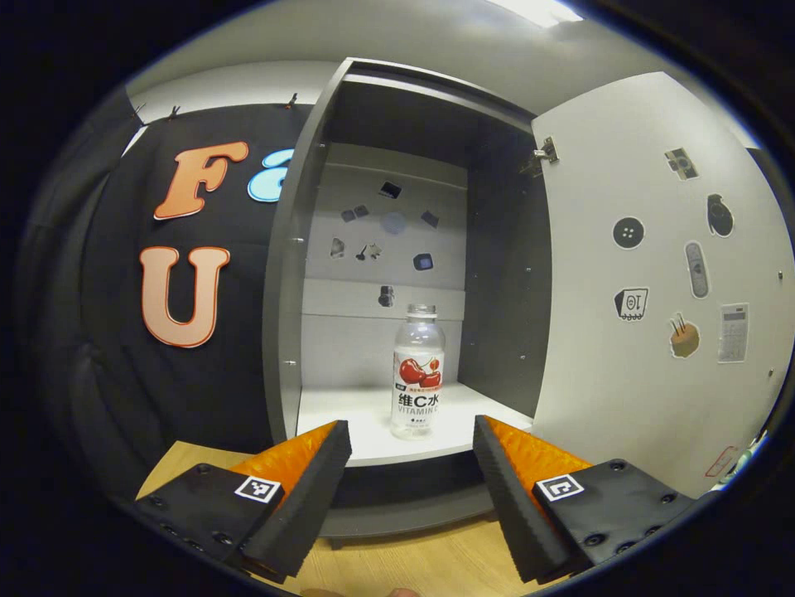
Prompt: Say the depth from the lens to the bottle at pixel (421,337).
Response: about 0.13 meters

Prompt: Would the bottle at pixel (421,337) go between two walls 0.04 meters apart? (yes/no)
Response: yes

